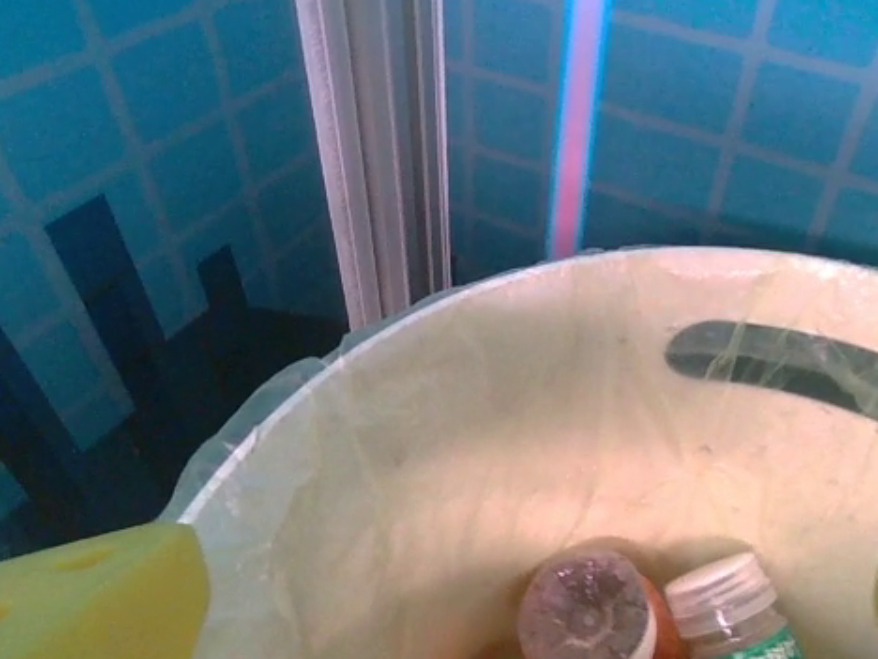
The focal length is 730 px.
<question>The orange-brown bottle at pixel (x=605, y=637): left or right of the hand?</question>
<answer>right</answer>
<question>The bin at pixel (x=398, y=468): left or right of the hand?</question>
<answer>left</answer>
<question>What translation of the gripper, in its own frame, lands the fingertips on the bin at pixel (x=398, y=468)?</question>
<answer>left: 41 millimeters; down: 68 millimeters; forward: 99 millimeters</answer>
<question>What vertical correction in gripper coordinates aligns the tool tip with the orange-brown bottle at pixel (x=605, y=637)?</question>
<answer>down: 166 millimeters</answer>
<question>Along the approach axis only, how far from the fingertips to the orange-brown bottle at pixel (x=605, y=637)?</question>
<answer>119 millimeters</answer>
